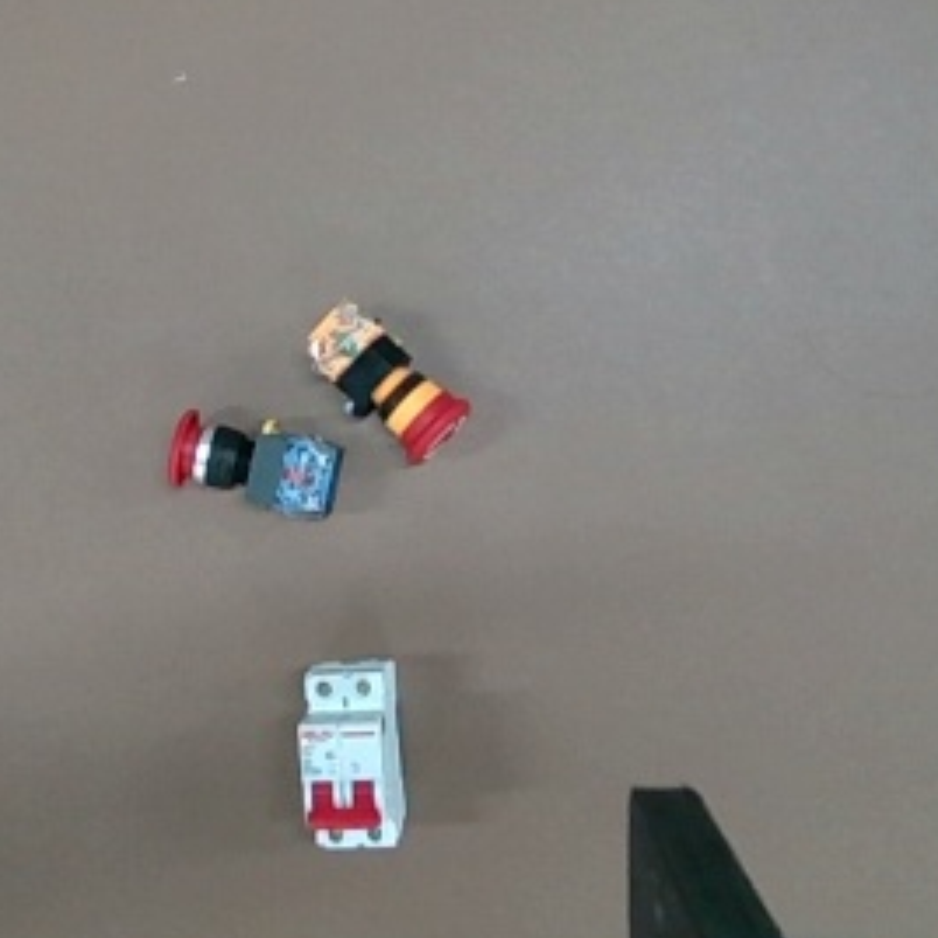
### 3 inches of clearance, enough for the white circuit breaker at <348, 736>?
1. No
2. Yes
2.

### Determine the length of the white circuit breaker at <348, 736>.
1. 6.5 inches
2. 3.0 inches
3. 30.0 inches
4. 14.0 inches
2.

